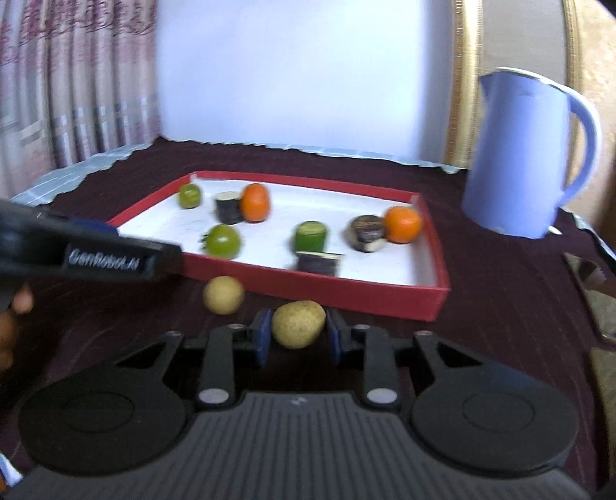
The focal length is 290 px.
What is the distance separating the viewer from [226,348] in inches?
3.16

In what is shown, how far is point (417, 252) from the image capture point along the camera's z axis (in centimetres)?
26.7

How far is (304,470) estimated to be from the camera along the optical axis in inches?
1.44

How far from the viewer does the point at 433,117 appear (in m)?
0.741

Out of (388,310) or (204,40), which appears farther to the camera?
(204,40)

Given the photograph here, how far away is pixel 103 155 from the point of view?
2.369ft

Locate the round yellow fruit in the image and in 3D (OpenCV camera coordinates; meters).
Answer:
[223,295], at (-0.053, 0.036, 0.196)

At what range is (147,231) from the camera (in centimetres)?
30.3

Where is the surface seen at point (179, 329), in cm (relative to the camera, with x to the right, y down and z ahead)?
(-8.7, 6.1, 18.9)

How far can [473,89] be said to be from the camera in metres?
0.561

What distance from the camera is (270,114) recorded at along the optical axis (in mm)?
952

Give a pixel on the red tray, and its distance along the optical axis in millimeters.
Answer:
(431, 304), 184 millimeters

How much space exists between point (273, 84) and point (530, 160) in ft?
2.836

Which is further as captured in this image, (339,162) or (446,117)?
(446,117)

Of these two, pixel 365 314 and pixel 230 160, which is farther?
pixel 230 160

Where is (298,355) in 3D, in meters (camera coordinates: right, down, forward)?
(0.000, 0.070, 0.172)

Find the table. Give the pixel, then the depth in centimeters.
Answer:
(501, 277), 23.7 centimeters

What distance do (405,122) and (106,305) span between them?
881mm

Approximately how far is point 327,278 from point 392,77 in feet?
2.640

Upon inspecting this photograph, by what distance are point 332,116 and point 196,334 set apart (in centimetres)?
86.4
